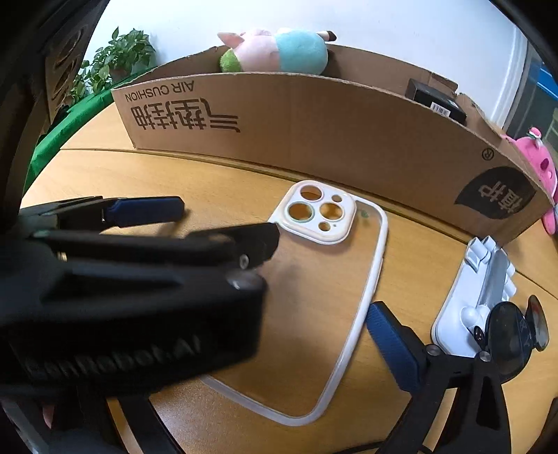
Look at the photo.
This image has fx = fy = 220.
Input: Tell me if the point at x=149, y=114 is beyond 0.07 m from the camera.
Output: yes
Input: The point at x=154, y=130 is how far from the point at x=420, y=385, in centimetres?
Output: 26.8 cm
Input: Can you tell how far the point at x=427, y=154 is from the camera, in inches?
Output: 4.0 in
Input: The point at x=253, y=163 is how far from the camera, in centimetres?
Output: 17.4 cm
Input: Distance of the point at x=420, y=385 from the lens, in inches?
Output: 2.2 in
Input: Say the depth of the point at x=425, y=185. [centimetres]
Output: 12.1 cm
